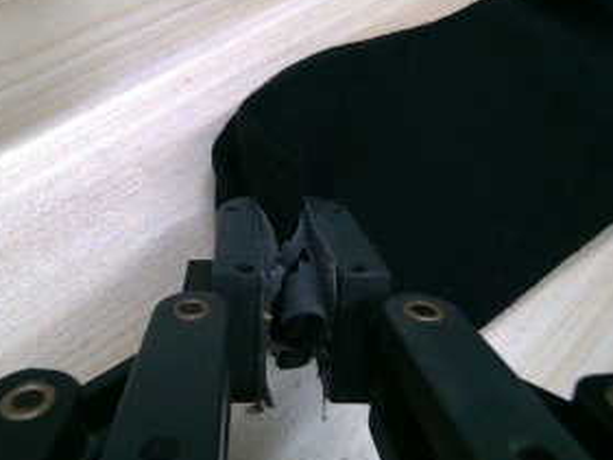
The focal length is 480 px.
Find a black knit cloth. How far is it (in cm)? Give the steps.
Pixel: (494, 127)
Edge pixels: (433, 25), (547, 273)
Span in the image = √((547 - 433)² + (273 - 25)²) = 273 px
Actual span ≈ 8.6 cm
Distance from the camera = focal length · actual span / span in the image = 480 · 8.6 / 273 = 15.1 cm
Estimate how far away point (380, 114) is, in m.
0.130
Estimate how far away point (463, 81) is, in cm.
14.6
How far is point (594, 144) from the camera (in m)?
0.144
